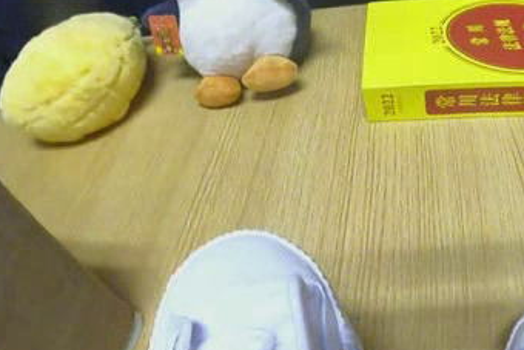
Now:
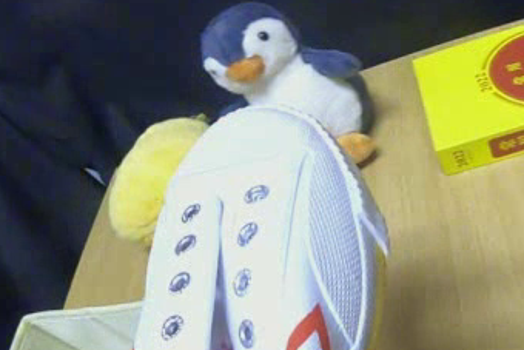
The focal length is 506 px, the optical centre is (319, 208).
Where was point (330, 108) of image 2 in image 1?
[260, 21]
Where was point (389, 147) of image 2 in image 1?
[314, 83]
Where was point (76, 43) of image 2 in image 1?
out of view
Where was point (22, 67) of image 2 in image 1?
out of view
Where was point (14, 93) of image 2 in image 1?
out of view
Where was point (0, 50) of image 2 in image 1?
out of view
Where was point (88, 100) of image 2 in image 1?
out of view
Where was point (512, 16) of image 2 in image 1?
out of view
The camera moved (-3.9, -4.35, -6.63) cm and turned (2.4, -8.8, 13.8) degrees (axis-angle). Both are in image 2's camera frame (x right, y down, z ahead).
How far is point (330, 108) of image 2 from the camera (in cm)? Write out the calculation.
In image 1: (260, 21)
Lens distortion: too large to triangulate
Depth ≈ 50.6 cm
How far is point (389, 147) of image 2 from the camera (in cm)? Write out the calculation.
In image 1: (314, 83)
Lens distortion: too large to triangulate
Depth ≈ 53.4 cm
